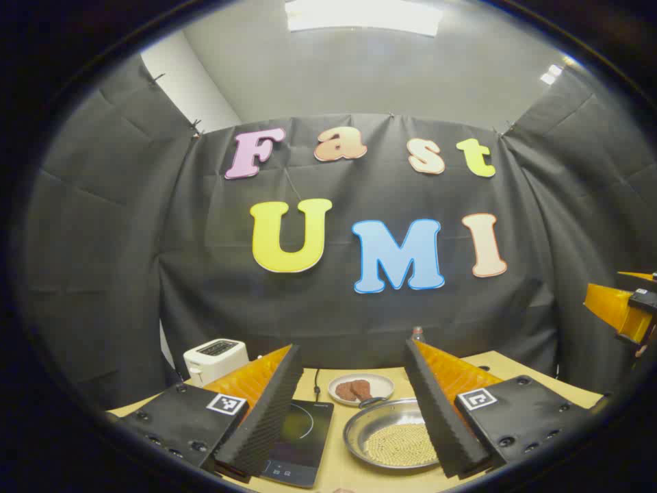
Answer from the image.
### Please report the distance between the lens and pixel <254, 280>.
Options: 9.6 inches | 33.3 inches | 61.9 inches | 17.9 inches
33.3 inches

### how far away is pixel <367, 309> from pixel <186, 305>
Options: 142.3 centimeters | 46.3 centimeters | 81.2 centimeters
81.2 centimeters

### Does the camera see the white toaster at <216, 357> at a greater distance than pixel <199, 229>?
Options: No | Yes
No

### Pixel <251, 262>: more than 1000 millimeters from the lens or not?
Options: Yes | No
No

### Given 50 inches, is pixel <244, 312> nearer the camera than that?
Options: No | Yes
Yes

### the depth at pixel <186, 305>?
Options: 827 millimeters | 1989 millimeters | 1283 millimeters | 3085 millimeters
827 millimeters

